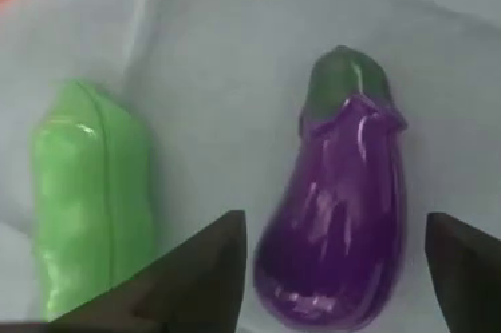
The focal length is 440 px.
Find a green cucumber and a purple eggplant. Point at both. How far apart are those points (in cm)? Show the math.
Green cucumber: at (91, 189), depth ≈ 11.6 cm
Purple eggplant: at (332, 217), depth ≈ 10.4 cm
Difference across the image ≈ 6.4 cm
Depth difference = 11.6 - 10.4 = 1.2 cm
Total distance = √(difference across the image² + depth difference²) = √(6.4² + 1.2²) = 6.5 cm
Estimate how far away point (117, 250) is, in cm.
12.0
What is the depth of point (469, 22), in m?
0.122
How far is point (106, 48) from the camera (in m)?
0.135
